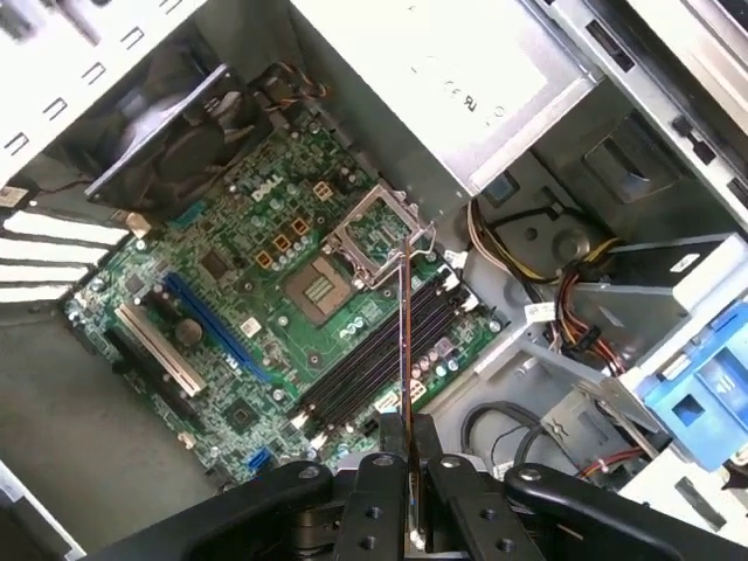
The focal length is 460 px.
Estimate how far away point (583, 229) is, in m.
0.359
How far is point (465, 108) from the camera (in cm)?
20.7
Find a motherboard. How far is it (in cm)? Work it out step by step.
Position in the image: (248, 316)
Edges: (161, 415), (414, 211)
Size in the image = sqrt((414 - 161)^2 + (415 - 211)^2) = 325 px
Real size: about 24.6 cm
Distance from the camera = focal length * real size / size in the image = 460 * 24.6 / 325 = 34.8 cm
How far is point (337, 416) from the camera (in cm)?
34.7
